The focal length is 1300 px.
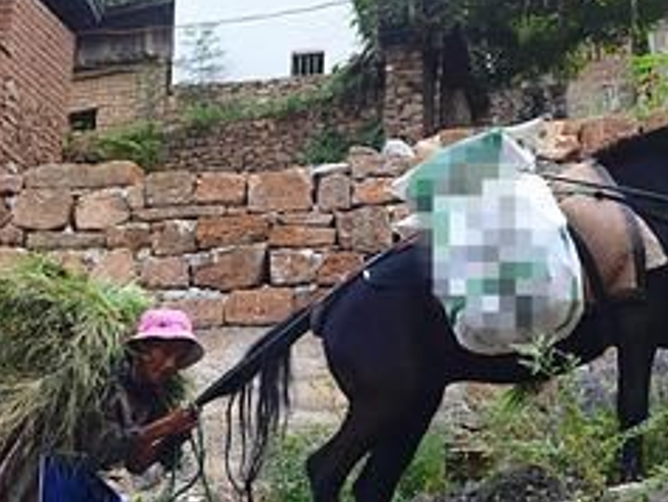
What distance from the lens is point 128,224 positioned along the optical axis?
30.8ft

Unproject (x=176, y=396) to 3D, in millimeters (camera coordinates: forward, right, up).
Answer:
(4779, -577, -533)

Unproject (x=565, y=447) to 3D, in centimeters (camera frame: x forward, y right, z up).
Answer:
(336, 60, -51)

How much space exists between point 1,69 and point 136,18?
36.5ft

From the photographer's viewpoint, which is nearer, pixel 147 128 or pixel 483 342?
pixel 483 342

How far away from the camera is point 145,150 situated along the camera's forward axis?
21054 millimetres

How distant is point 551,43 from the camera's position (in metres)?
19.3

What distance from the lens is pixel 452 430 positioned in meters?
6.57

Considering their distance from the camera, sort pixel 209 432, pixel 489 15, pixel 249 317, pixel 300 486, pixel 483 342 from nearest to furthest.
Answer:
1. pixel 483 342
2. pixel 300 486
3. pixel 209 432
4. pixel 249 317
5. pixel 489 15

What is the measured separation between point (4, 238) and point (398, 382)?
5789 mm

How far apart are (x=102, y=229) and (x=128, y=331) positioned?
4887 millimetres

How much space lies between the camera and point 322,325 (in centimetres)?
453

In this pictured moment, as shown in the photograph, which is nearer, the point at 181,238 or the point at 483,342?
the point at 483,342

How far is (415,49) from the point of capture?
780 inches

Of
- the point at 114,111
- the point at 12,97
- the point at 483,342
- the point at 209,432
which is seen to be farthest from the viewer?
the point at 114,111

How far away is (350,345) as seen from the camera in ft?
14.4

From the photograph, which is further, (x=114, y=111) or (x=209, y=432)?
(x=114, y=111)

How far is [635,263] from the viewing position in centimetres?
451

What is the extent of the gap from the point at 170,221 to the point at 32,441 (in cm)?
502

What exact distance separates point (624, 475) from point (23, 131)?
12475 millimetres

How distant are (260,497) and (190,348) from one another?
1.91m

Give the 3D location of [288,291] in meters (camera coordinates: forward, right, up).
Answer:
(8.89, -0.30, -0.28)

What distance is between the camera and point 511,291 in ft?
13.8
